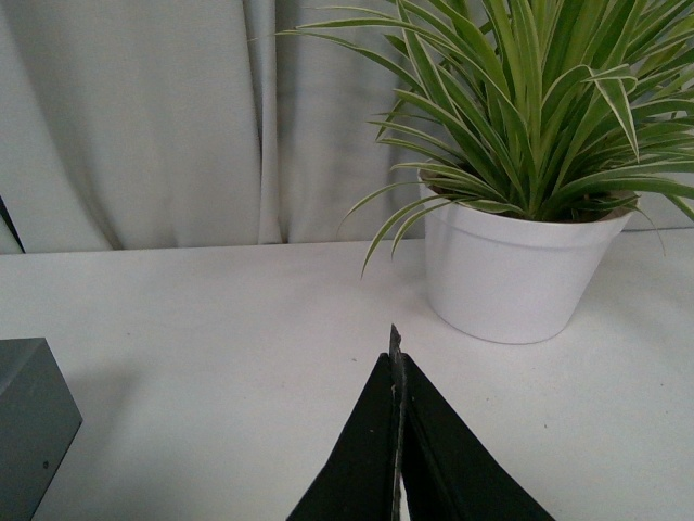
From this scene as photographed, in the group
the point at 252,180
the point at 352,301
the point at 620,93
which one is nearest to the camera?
the point at 620,93

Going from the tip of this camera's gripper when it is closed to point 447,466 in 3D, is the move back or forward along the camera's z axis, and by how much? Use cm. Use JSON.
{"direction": "back", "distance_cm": 3.5}

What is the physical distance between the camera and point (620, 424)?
0.321 metres

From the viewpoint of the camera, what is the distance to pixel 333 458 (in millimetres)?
67

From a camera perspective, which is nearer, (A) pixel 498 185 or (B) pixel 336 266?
(A) pixel 498 185

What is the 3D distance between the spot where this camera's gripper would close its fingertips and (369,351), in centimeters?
29.5

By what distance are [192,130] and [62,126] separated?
5.37 inches

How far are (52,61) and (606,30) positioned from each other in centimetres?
48.3

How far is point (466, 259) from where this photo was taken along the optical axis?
36.2 cm

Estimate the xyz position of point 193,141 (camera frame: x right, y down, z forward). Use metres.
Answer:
(-0.170, -0.137, 0.474)

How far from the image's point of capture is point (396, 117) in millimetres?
462

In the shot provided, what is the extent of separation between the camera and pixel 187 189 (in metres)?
0.511

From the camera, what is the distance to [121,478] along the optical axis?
10.89 inches

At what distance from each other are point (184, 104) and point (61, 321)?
0.827 ft

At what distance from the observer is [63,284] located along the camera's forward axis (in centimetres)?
48.1

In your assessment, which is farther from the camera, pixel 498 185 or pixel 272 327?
pixel 272 327

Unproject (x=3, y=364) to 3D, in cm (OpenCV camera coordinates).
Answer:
(-20.2, 5.8, 25.1)

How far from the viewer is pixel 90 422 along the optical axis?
317 millimetres

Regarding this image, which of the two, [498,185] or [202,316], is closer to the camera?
[498,185]

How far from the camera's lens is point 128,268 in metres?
0.512

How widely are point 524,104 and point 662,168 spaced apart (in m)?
0.103

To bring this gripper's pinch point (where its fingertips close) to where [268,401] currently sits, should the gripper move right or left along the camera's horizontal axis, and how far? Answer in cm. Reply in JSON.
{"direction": "left", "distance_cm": 7.0}

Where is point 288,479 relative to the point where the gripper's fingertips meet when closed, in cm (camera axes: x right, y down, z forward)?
(-4.6, 11.7, 18.1)

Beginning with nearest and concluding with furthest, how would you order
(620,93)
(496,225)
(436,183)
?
(620,93) → (496,225) → (436,183)

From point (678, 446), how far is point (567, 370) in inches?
3.48

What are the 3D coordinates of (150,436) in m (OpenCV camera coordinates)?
(-0.142, 0.123, 0.308)

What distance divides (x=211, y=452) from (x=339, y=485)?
273 mm
